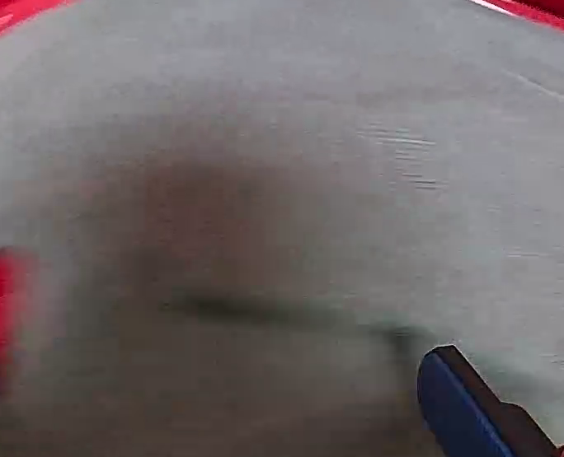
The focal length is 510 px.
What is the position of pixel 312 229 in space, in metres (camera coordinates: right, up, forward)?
(0.011, 0.000, 0.173)

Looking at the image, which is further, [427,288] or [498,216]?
[498,216]

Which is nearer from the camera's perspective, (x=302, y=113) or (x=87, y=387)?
(x=87, y=387)

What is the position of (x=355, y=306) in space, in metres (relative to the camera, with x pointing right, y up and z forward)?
(0.024, -0.025, 0.162)

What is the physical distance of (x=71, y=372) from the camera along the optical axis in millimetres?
141

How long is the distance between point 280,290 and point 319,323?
0.02 metres

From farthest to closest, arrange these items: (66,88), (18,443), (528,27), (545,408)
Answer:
(528,27) → (66,88) → (545,408) → (18,443)

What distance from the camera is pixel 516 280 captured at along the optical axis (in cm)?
17.8

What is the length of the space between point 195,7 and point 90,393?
0.555 ft

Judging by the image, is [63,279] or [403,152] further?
[403,152]

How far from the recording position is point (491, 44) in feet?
0.80

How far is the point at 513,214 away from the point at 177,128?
13.7 centimetres

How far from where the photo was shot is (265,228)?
171 mm

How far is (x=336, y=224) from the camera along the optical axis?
0.574 ft

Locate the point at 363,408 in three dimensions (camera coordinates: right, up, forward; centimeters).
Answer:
(2.6, -5.4, 14.6)

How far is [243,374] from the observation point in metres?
0.15

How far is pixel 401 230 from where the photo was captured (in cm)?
17.9

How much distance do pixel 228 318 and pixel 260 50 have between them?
0.12 meters

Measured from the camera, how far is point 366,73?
0.21 meters

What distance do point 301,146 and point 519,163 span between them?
99mm

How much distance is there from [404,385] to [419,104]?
0.391ft

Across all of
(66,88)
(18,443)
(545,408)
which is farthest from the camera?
(66,88)

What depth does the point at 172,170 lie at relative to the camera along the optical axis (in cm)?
17.6
